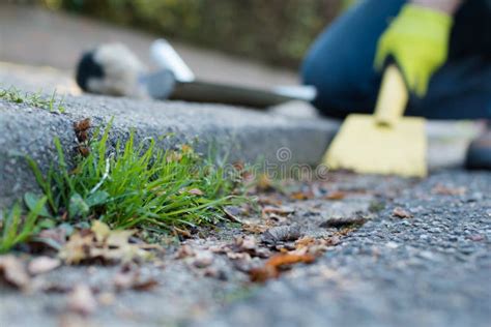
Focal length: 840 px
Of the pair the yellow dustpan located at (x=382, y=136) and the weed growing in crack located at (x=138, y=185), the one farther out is the yellow dustpan.
